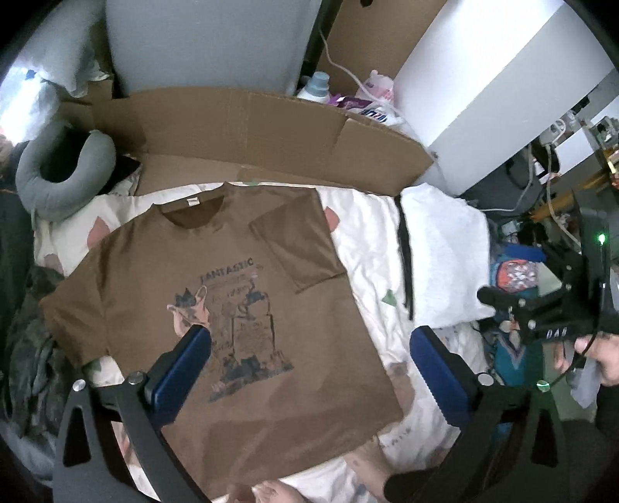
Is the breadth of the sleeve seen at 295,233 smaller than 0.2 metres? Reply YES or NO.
YES
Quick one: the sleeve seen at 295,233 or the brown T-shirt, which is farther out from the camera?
the sleeve
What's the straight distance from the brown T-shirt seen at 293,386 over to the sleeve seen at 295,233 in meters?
0.337 metres
